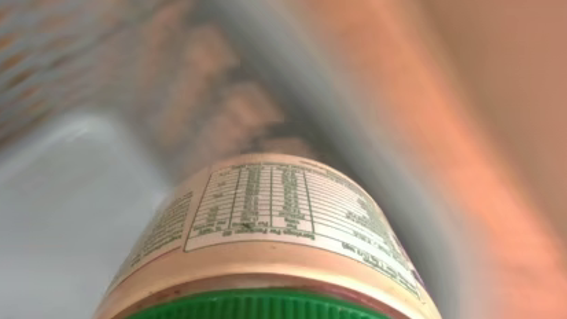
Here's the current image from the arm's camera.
Quick one: depth of the surface at column 0, row 293? Roughly is fine. About 13 inches
Quick one: depth of the surface at column 17, row 73? Roughly is fine. About 12 inches
Quick one: depth of the surface at column 470, row 73? Roughly is fine. About 23 inches
